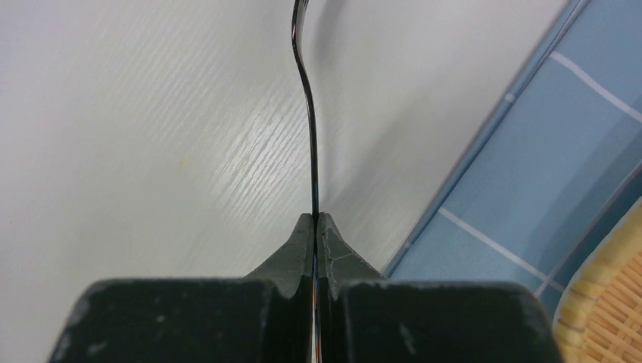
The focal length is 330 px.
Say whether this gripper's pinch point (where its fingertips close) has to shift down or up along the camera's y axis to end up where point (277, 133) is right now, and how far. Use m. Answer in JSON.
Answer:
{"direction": "up", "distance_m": 0.040}

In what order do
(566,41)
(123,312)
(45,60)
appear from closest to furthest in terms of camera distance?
(123,312) → (566,41) → (45,60)

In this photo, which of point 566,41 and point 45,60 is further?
point 45,60

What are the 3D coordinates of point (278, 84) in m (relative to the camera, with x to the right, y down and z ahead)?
(-0.019, -0.046, 0.154)

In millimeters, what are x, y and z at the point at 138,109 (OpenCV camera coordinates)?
(-89, -36, 160)

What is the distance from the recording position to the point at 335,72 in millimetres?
152

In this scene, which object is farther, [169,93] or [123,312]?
[169,93]

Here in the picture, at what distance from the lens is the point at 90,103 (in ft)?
0.531

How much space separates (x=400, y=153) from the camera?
0.154 meters

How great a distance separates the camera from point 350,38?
0.149 metres

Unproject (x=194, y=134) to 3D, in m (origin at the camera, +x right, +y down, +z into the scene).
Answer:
(-0.061, -0.024, 0.160)

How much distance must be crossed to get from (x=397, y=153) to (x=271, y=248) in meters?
0.077

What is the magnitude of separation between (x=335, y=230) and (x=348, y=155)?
0.049 meters

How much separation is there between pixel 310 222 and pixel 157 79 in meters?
0.104

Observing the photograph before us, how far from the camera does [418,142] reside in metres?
0.153

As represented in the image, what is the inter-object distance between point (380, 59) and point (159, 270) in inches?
6.02

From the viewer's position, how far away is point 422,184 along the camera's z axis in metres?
0.155

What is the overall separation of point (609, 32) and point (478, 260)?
114 millimetres

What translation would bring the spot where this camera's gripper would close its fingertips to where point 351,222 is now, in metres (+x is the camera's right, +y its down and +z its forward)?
(0.017, 0.003, 0.010)

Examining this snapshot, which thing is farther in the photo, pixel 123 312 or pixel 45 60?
pixel 45 60

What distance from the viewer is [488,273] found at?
15.5 cm

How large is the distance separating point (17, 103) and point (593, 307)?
0.281m

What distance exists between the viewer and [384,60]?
14.9 centimetres

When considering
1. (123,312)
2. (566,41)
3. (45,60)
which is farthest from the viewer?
(45,60)

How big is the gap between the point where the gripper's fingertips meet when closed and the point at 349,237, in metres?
0.022

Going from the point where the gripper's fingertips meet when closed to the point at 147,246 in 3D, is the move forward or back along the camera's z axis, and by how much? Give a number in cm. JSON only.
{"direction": "forward", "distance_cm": 1.9}

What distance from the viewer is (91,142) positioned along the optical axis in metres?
0.164
